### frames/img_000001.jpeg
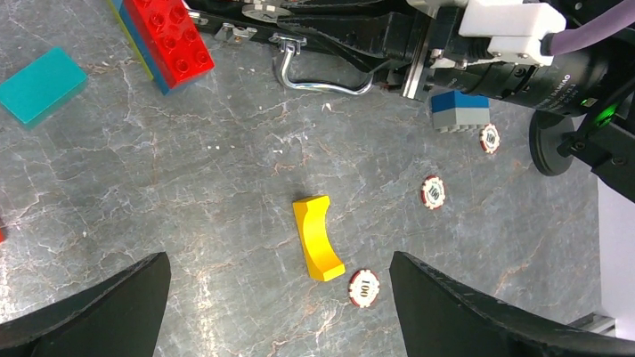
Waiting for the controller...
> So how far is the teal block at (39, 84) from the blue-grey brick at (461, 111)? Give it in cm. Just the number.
40.5
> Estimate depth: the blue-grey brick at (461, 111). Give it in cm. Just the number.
43.5
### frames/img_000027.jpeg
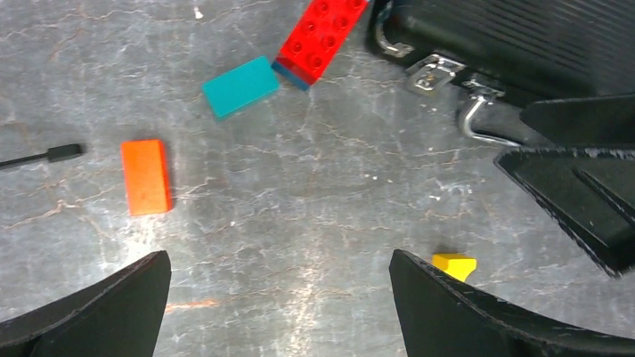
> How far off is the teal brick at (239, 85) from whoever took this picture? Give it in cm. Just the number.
26.9
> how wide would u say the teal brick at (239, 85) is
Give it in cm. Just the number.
2.5
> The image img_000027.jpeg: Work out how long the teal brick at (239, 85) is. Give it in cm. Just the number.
5.1
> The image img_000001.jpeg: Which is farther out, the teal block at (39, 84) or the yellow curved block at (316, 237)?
yellow curved block
